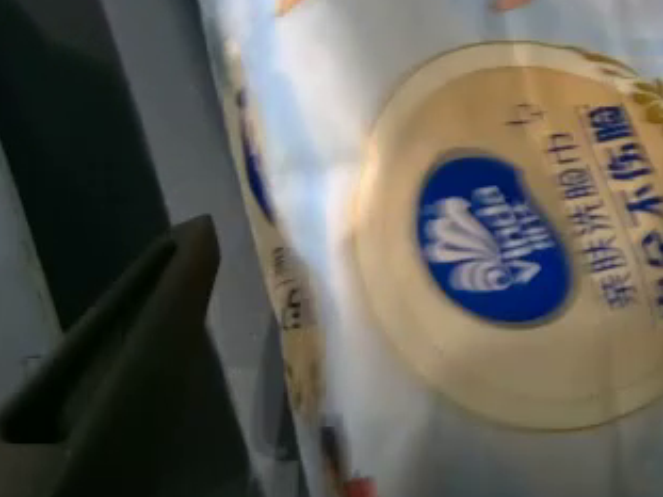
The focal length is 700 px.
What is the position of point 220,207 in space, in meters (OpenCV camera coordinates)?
(-0.029, -0.011, 0.196)

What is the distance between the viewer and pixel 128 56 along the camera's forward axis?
0.654ft

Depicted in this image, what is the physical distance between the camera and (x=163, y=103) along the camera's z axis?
0.199m

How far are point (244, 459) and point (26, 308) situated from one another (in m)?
0.077

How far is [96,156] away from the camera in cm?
19.6

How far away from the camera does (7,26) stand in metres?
0.197

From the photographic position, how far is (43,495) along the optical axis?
74 millimetres

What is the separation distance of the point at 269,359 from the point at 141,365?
0.099 metres

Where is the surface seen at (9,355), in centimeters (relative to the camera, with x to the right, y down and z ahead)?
(-5.3, 1.8, 12.3)

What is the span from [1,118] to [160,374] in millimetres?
124

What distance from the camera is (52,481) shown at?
76 millimetres

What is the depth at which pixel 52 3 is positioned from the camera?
0.199 metres

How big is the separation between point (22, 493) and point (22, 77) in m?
0.149

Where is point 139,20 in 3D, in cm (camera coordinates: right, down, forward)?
(-5.2, -6.3, 20.1)

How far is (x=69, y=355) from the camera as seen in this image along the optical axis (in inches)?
3.71

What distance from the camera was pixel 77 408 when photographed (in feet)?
0.295
